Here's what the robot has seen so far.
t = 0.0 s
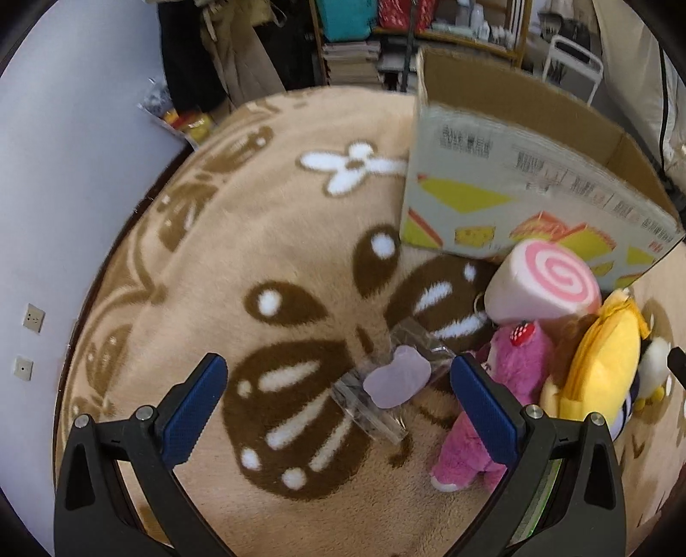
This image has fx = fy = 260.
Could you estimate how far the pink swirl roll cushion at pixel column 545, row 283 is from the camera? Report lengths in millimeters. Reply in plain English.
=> The pink swirl roll cushion at pixel column 545, row 283 sits about 118mm away.
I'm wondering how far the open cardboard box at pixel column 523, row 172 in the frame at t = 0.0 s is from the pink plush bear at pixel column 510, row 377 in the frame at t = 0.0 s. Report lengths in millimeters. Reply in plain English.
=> About 110mm.
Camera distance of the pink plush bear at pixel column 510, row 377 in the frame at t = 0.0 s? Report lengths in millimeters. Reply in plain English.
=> It's roughly 117mm from the lens.
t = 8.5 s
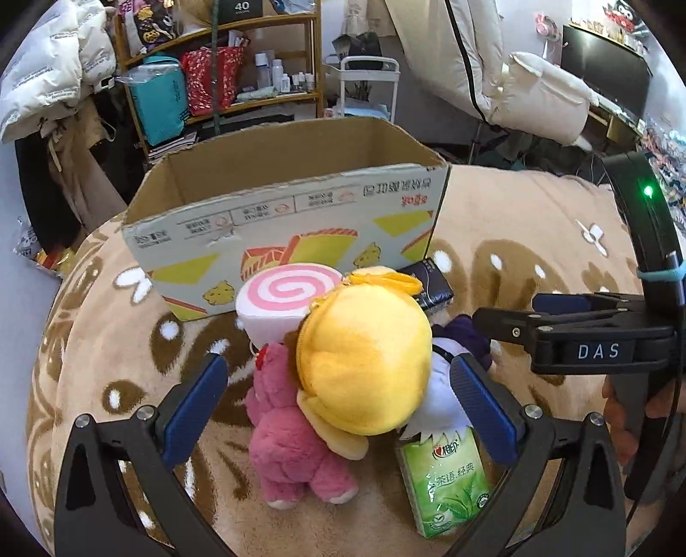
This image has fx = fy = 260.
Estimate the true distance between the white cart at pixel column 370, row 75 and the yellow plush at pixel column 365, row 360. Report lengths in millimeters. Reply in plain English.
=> Estimated: 836mm.
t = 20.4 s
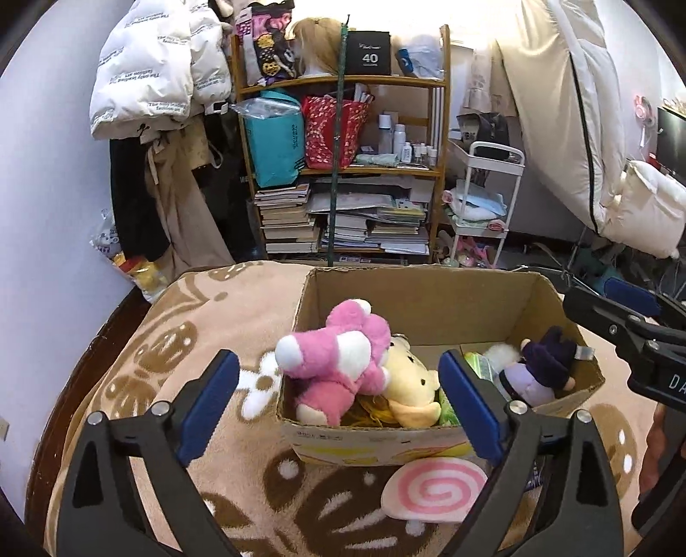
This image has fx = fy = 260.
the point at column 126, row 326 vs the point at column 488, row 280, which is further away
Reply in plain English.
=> My answer is the point at column 126, row 326.
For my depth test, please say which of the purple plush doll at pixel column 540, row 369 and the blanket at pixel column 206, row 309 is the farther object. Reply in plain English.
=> The farther one is the blanket.
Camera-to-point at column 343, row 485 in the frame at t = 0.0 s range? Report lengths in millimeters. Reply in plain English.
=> About 137mm from the camera.
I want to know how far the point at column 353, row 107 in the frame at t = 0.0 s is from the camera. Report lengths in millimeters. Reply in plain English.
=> About 298mm.
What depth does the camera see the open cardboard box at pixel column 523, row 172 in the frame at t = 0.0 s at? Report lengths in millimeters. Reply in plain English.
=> It's 103mm away.
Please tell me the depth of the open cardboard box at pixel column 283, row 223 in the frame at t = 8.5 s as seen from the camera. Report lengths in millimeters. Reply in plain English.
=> About 169mm.
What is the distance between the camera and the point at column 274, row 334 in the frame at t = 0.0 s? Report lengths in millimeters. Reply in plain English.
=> Looks like 176mm.
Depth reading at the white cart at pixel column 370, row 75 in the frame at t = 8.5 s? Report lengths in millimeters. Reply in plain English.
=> 628mm or so.
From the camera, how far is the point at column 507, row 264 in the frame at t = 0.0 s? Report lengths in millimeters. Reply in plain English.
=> Close to 135mm.
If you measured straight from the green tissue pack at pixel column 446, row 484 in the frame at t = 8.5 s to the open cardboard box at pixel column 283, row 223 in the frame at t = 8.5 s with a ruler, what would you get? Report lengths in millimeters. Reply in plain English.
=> That's roughly 204mm.
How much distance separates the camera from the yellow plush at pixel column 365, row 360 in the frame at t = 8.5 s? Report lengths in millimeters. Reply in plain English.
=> Somewhere near 127mm.
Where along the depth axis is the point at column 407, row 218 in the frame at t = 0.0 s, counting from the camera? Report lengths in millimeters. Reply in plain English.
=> I'd say 167mm.
